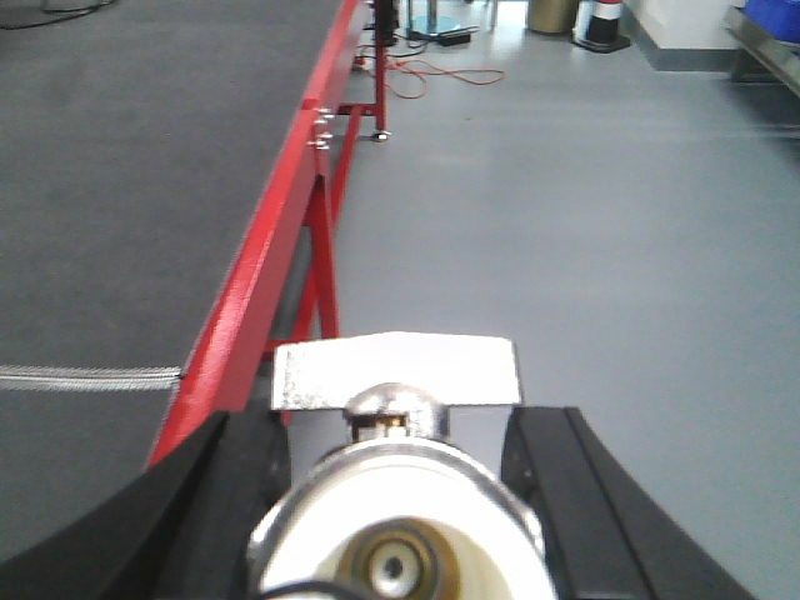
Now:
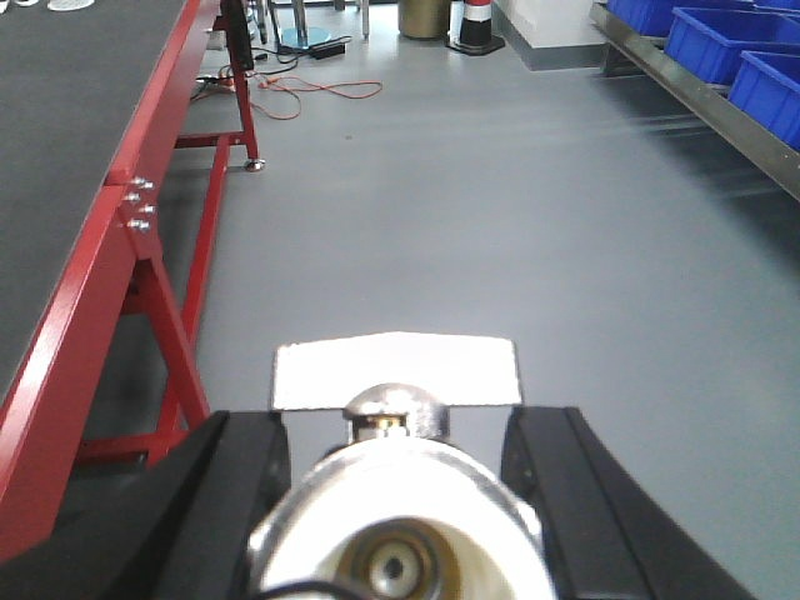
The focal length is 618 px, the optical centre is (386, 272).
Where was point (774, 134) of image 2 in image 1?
out of view
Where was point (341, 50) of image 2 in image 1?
[468, 39]
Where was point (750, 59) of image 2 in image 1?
out of view
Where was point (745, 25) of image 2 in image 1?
out of view
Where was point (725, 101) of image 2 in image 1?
out of view
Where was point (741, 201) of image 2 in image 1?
out of view
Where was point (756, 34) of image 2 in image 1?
out of view
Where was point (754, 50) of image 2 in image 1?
out of view
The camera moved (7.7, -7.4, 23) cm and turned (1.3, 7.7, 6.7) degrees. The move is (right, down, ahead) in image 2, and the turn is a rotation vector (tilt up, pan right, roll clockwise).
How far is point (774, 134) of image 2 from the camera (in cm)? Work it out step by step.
Same point in image 1: out of view, so can't triangulate
Depth by eye ≈ 179.9 cm
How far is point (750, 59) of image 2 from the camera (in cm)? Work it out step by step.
Same point in image 1: out of view, so can't triangulate
Depth by eye ≈ 186.3 cm
